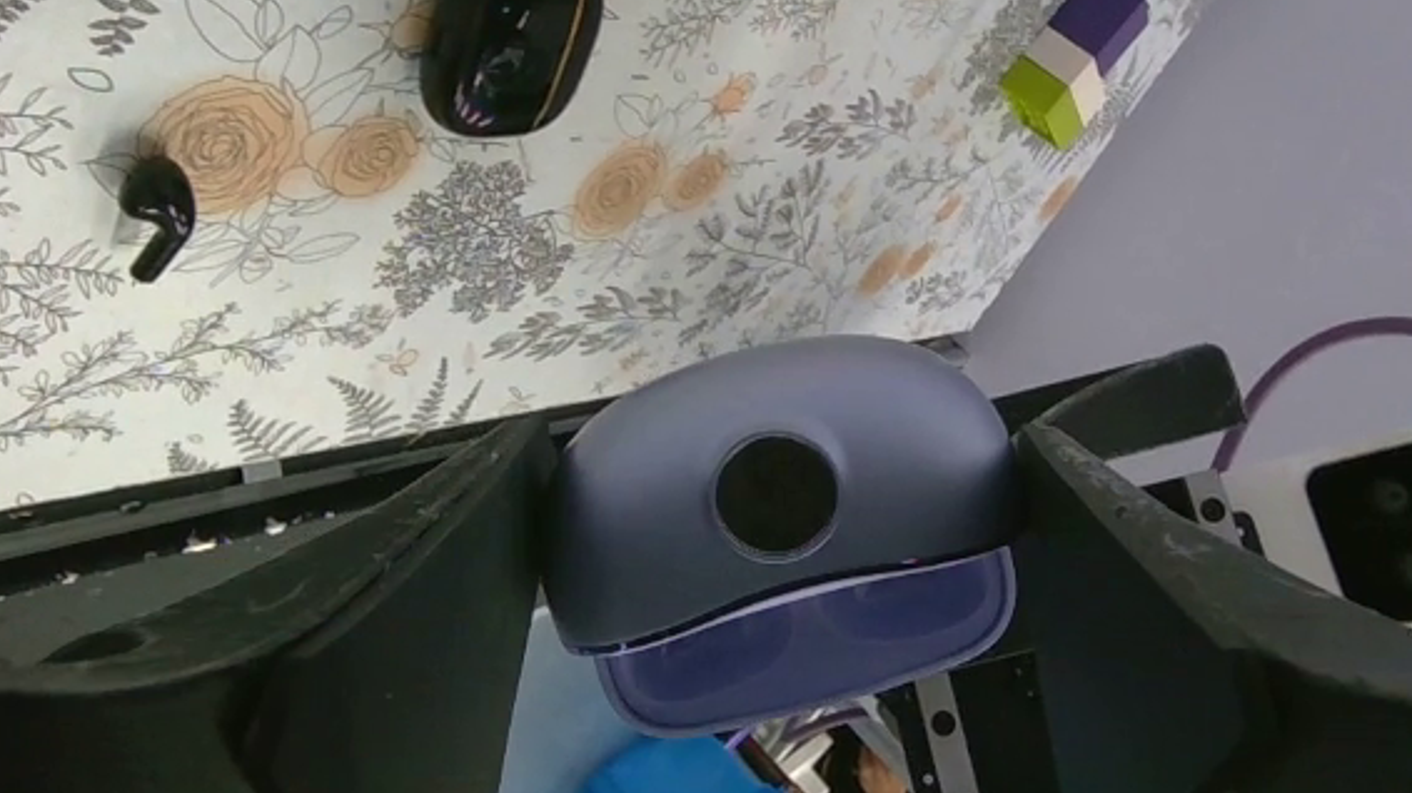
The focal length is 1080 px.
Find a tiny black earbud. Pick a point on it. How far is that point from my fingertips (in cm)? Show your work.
Where the fingertips would meet: pixel (777, 426), depth ~ 14.9 cm
Tiny black earbud: pixel (153, 190), depth ~ 23.1 cm
Forward = object depth - fingertip depth = 23.1 - 14.9 = 8.2 cm
Right of the fingertips ~ -13.7 cm
Down from the fingertips ~ -4.0 cm
Straight-line distance = sqrt(forward**2 + right**2 + down**2) = sqrt(8.2**2 + (-13.7)**2 + (-4.0)**2) = 16.5 cm
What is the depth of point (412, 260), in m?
0.325
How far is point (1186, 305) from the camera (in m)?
0.781
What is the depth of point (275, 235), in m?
0.280
